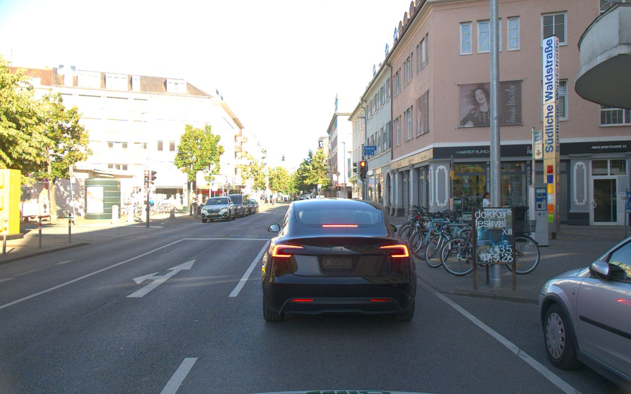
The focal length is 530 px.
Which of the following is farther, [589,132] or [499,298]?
[589,132]

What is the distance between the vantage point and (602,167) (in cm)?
2529

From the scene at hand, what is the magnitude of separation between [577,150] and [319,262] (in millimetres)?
23165

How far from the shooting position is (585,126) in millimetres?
25154

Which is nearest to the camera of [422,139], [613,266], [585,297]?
[613,266]

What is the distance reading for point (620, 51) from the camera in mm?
8778

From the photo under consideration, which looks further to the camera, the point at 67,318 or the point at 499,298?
the point at 499,298

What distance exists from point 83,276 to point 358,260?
701cm

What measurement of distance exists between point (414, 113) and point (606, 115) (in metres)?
10.6

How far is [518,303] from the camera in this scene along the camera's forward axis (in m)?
7.57

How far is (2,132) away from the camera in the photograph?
1890 cm

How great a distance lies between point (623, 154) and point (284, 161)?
4414 centimetres

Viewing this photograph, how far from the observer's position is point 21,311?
7.26 m

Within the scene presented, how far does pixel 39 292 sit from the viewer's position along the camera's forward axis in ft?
29.1

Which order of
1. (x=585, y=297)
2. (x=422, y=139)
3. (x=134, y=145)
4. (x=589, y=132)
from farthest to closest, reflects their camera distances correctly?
(x=134, y=145)
(x=422, y=139)
(x=589, y=132)
(x=585, y=297)

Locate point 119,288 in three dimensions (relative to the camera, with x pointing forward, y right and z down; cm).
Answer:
(886, -336, 151)

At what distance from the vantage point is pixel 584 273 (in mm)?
4613

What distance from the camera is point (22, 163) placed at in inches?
844

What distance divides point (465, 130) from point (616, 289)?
78.3ft

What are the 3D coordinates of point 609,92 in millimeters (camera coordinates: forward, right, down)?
(12297, 6703, -2243)

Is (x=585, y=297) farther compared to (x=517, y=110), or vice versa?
(x=517, y=110)

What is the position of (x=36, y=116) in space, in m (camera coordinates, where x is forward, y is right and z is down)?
(21.31, -11.41, -2.98)

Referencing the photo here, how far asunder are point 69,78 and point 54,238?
67712 millimetres
